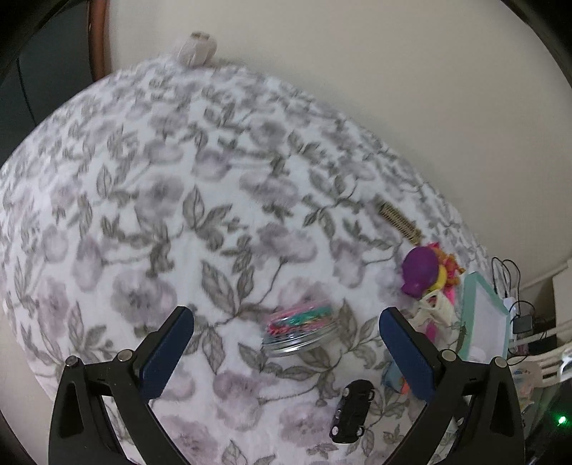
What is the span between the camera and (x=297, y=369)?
0.19m

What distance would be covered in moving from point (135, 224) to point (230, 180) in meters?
0.13

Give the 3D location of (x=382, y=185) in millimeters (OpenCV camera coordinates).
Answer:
(166, -103, 338)

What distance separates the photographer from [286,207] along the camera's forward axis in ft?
0.87

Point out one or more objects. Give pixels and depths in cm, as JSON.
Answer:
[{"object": "floral blanket", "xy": [179, 200], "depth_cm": 23.0}, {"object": "black toy car", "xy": [352, 411], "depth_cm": 16.4}]

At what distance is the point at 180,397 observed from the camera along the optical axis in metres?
0.15

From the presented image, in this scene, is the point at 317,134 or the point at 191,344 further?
the point at 317,134

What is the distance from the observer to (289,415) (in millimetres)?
171

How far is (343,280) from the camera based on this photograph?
9.70 inches

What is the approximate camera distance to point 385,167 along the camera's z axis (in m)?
0.37

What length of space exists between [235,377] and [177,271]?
11.7 centimetres

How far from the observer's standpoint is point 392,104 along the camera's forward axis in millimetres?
357

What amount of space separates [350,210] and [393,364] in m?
0.21

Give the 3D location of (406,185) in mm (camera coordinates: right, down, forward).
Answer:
(232, -116, 364)

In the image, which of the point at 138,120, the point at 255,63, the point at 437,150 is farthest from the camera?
the point at 255,63

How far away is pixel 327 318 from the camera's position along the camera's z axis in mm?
162

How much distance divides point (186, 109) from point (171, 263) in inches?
10.71

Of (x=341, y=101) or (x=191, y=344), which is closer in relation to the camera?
(x=191, y=344)
